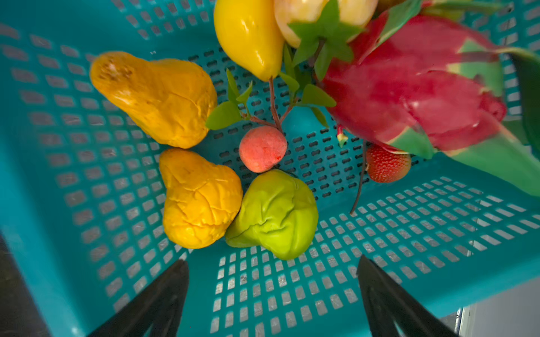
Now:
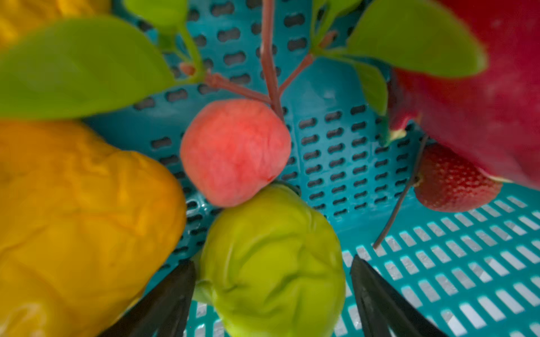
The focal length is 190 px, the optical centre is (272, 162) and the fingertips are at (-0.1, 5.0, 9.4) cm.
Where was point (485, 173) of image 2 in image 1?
[390, 151]
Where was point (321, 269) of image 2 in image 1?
[303, 205]
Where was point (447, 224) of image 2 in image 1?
[398, 196]
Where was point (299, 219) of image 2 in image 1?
[290, 184]
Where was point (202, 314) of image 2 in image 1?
[252, 253]
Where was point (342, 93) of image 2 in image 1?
[313, 123]
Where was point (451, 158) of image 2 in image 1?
[377, 148]
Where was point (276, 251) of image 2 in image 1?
[282, 200]
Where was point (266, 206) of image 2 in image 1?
[274, 179]
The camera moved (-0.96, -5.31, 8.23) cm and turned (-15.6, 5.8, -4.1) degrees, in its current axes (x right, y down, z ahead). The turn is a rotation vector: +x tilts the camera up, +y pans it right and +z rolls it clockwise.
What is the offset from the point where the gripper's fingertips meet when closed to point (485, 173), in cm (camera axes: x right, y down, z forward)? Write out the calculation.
In image 1: (390, 151)
Lens distortion: small
With the camera's turn undone = (390, 151) rotated by (15.6, -5.8, 4.1) degrees = (372, 107)
Shift in x = 372 - 485 = -113 px
Pixels from centre = 372 - 272 = 100 px
Depth = (focal length * move right - pixels from centre * move ahead) / shift = (190 * (-0.96) - 100 * 8.23) / (-113) = (-182.4 - 823) / (-113) = -1005.4 / (-113) = 8.9 cm
Right of the camera = (x - centre x) * depth / focal length = (485 - 272) * 8.9 / 190 = 10.0 cm
Down from the camera = (y - centre y) * depth / focal length = (173 - 162) * 8.9 / 190 = 0.5 cm
From the fingertips = (right, down, depth) - fingertips = (10.0, 0.5, 8.9) - (-0.1, 5.0, 9.4) = (10.1, -4.5, -0.5) cm
Between the fingers? no
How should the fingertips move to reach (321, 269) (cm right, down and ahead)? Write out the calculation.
In image 1: (303, 205)
Lens distortion: small
With the camera's turn undone = (303, 205) rotated by (15.6, -5.8, 4.1) degrees = (282, 154)
Shift in y = 154 - 269 = -115 px
Pixels from centre = 154 - 162 = -8 px
Depth = (focal length * move down - pixels from centre * move ahead) / shift = (190 * (-5.31) - (-8) * 8.23) / (-115) = (-1008.9 - (-65.84)) / (-115) = -943.06 / (-115) = 8.2 cm
Right of the camera: about 2.1 cm
Down from the camera: about 4.4 cm
From the fingertips = (right, down, depth) - fingertips = (2.1, 4.4, 8.2) - (-0.1, 5.0, 9.4) = (2.2, -0.6, -1.2) cm
Between the fingers? maybe
